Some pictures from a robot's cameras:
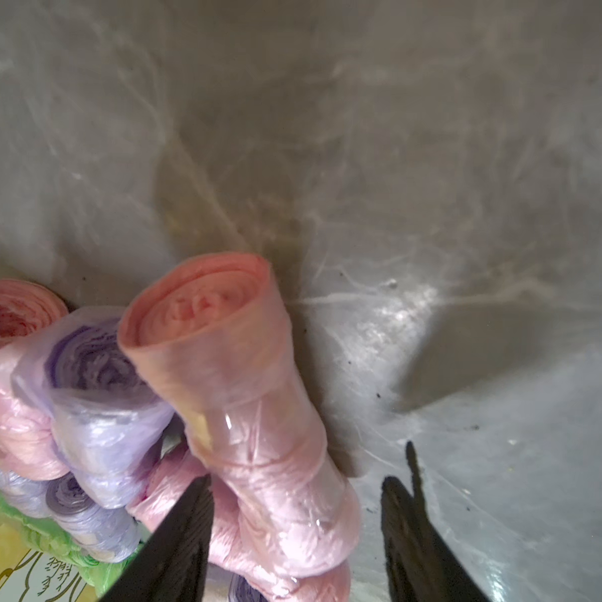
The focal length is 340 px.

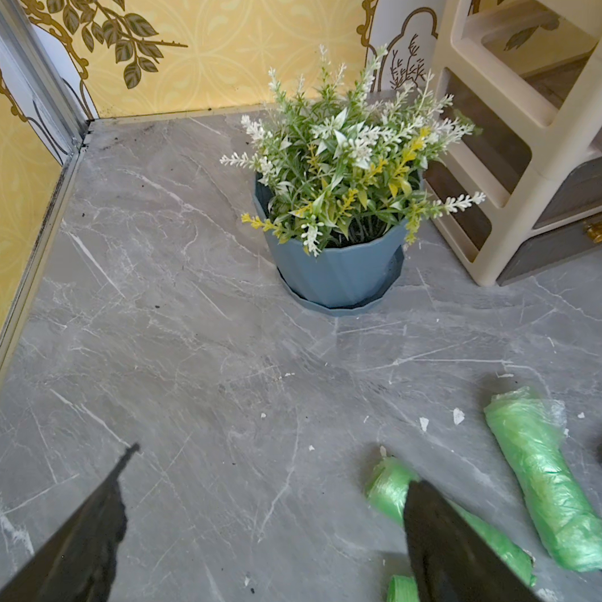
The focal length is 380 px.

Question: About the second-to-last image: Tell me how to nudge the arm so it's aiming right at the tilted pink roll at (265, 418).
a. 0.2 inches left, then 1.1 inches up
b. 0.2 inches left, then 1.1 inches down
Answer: a. 0.2 inches left, then 1.1 inches up

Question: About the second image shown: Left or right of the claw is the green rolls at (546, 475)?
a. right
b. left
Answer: a. right

